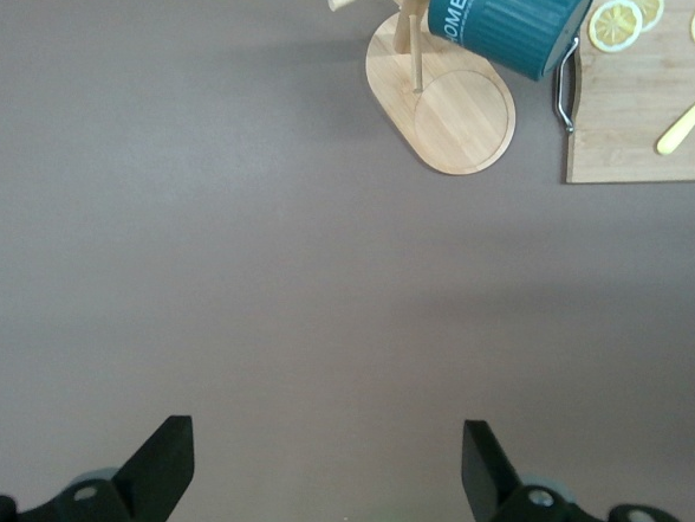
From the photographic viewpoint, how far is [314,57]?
0.579m

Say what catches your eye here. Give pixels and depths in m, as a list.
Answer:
- cup [507, 25]: 0.322 m
- rack [454, 118]: 0.577 m

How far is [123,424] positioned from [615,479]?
728 mm

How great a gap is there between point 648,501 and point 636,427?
123 mm

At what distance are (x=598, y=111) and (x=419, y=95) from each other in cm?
22.5

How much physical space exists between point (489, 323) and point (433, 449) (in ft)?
0.667

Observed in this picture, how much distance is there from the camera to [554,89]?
0.577 meters

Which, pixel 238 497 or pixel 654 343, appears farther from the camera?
pixel 238 497

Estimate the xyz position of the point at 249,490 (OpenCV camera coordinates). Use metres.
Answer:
(-0.145, 0.342, 0.674)

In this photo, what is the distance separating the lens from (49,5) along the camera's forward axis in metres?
0.576

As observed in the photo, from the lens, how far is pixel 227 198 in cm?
60.7

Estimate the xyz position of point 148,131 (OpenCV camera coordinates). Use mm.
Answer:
(-256, -166, 597)

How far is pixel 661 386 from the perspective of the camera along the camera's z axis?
63.6 centimetres

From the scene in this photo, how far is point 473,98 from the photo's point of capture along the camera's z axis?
1.879 ft

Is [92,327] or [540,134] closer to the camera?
[540,134]

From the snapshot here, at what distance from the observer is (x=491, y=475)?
0.377ft

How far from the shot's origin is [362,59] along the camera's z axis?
1.897ft

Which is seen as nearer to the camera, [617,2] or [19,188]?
[617,2]
